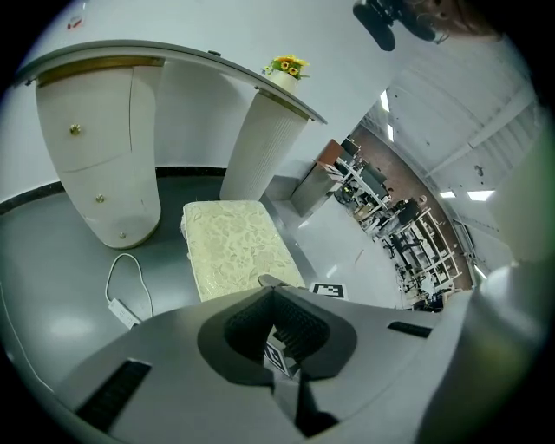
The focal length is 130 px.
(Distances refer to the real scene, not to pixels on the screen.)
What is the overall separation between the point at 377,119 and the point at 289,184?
15.912ft

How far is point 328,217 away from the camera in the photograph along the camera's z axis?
227.8 cm

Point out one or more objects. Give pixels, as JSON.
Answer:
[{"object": "dressing table", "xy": [218, 63]}]

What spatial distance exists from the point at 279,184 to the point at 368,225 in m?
2.555

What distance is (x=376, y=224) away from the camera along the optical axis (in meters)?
2.727

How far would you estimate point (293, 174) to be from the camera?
5.267 feet

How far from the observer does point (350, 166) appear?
10.073 feet

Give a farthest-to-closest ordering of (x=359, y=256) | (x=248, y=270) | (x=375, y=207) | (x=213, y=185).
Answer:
(x=375, y=207), (x=359, y=256), (x=213, y=185), (x=248, y=270)

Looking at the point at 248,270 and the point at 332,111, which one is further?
the point at 332,111

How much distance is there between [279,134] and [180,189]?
722 mm

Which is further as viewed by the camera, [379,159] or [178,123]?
[379,159]

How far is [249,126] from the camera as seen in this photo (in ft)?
1.685

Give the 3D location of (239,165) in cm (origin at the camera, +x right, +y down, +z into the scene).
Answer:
(-18.8, -29.1, 64.5)

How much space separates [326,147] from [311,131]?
1.381 feet

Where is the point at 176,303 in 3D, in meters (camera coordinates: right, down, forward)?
(-0.426, 0.356, 0.428)

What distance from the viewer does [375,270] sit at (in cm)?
210.7

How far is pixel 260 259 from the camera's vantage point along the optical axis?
1.042 ft

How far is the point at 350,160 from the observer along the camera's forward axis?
118.64 inches
